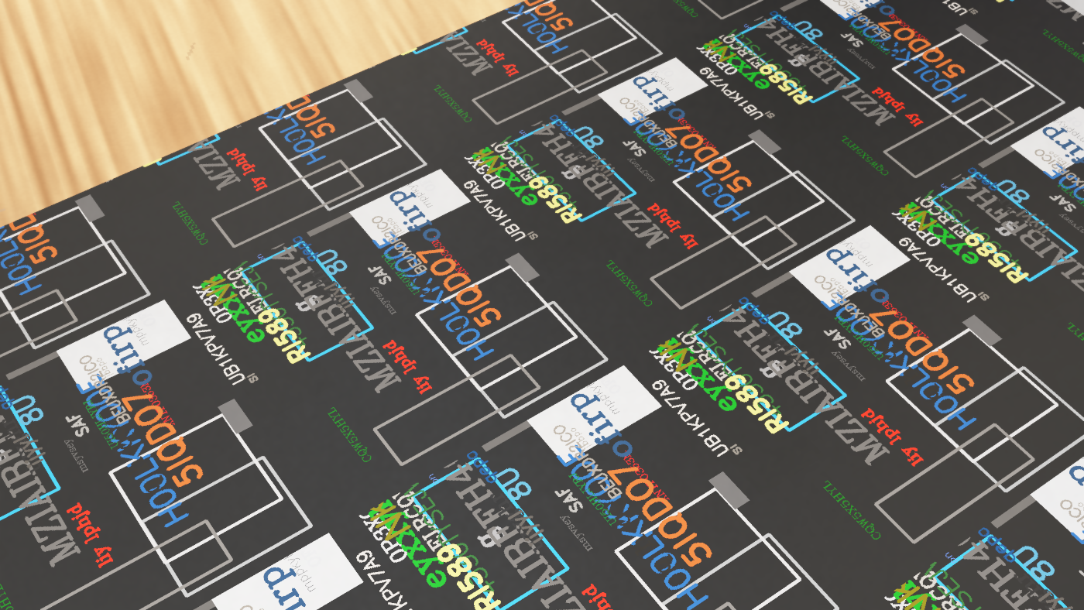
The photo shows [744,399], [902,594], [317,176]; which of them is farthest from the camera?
[317,176]

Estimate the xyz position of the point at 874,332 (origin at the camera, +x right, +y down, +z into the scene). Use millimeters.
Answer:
(55, 5, 239)

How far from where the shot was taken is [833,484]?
21.9 cm

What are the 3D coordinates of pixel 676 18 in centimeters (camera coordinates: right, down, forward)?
(2.7, -5.8, 29.1)

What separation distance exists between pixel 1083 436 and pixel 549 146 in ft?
0.345

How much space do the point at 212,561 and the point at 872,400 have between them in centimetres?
10.5

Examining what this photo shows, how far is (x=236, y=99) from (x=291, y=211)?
0.166 feet

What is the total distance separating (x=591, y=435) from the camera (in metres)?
0.225

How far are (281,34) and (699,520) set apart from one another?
0.152m

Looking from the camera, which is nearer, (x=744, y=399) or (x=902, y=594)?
(x=902, y=594)

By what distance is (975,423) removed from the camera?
227mm

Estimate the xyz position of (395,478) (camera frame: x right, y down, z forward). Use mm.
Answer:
(-22, 26, 219)

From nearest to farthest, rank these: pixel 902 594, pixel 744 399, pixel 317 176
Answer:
pixel 902 594 < pixel 744 399 < pixel 317 176

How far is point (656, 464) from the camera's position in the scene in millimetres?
221

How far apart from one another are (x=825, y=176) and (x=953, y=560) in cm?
8.0

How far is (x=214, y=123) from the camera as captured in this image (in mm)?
290

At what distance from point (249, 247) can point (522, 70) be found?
0.218ft

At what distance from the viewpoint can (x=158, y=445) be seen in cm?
22.2

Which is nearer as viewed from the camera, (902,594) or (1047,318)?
(902,594)

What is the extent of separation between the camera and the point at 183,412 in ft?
0.743

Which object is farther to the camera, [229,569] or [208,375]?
[208,375]

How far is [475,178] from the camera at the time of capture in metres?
0.261

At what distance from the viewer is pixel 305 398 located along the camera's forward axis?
22.9 centimetres
